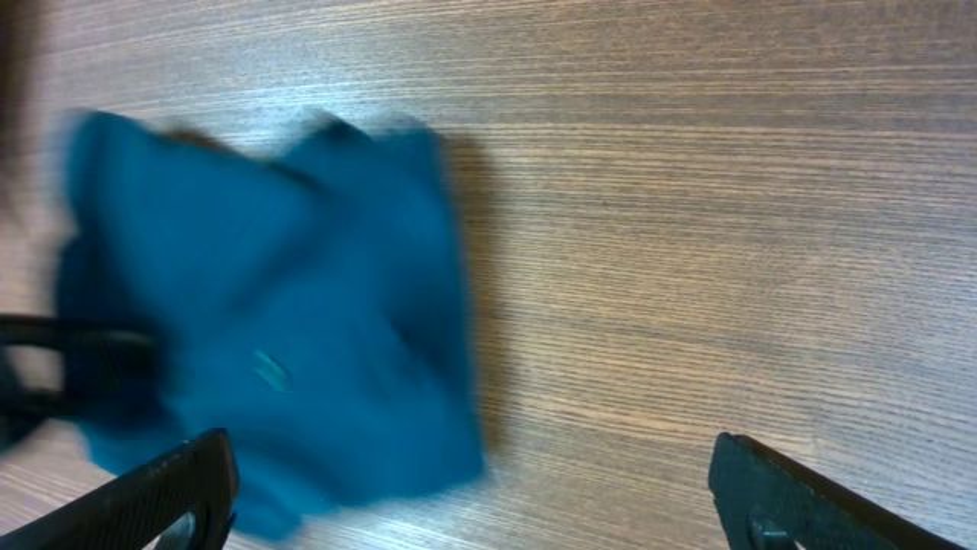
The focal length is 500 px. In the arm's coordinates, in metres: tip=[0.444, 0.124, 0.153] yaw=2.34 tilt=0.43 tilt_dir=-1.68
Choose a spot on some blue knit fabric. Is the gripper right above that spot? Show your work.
Blue knit fabric: pixel (280, 265)
Spot straight below the gripper: (576, 313)
Offset right in the picture ≈ -0.164 m
Offset up in the picture ≈ 0.021 m
Picture right, in the arm's axes = (cos(yaw), sin(yaw)) = (cos(2.34), sin(2.34)) = (-0.696, 0.718)
Picture up, in the arm's axes = (-sin(yaw), cos(yaw)) = (-0.718, -0.696)
Move = offset right × picture right + offset up × picture up = -0.164 × (-0.696, 0.718) + 0.021 × (-0.718, -0.696) = (0.099, -0.132) m
Goal = tip + move = (0.444, 0.124) + (0.099, -0.132) = (0.543, -0.008) m
Distance to move = √(0.099² + (-0.132)²) = 0.165 m
Lined up (within 0.02 m)? 0.165 ≥ 0.02, so no
